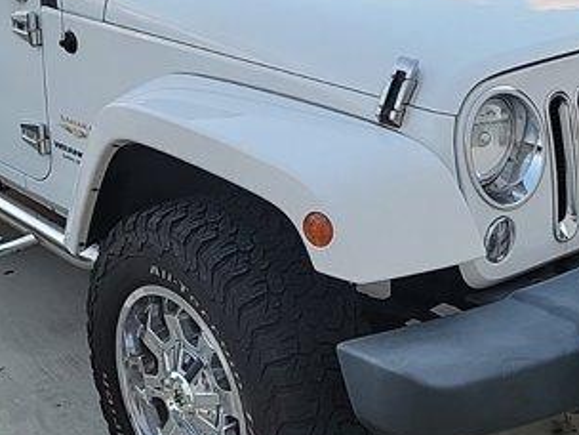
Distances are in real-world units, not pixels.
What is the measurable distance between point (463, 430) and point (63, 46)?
64.6 inches

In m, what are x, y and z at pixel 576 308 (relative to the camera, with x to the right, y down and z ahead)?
(0.58, 0.18, 2.07)

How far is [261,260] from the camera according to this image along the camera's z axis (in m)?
2.19

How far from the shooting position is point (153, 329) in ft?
8.40

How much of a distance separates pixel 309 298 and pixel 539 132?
622 millimetres

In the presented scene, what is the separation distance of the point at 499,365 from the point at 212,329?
65 cm

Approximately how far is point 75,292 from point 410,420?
2.36 m

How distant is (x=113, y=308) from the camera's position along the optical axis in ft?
8.43

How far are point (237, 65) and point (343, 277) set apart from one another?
0.71 m

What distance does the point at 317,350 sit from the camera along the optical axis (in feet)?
7.03

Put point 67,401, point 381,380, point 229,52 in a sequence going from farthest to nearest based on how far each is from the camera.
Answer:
point 67,401 > point 229,52 > point 381,380

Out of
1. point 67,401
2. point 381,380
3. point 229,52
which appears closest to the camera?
point 381,380

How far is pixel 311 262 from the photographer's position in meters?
2.07

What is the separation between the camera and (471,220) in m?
2.03

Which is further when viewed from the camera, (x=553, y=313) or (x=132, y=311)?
(x=132, y=311)

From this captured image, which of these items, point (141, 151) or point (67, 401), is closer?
point (141, 151)

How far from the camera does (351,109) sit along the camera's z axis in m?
2.17

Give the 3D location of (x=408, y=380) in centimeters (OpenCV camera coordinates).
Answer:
(22, 30, 189)

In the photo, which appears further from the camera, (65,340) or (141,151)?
(65,340)

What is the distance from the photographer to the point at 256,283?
2.17 metres

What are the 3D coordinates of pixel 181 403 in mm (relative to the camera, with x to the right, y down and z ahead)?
(-269, 463, 2520)

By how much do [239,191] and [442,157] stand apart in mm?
532

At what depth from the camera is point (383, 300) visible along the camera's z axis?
233 cm
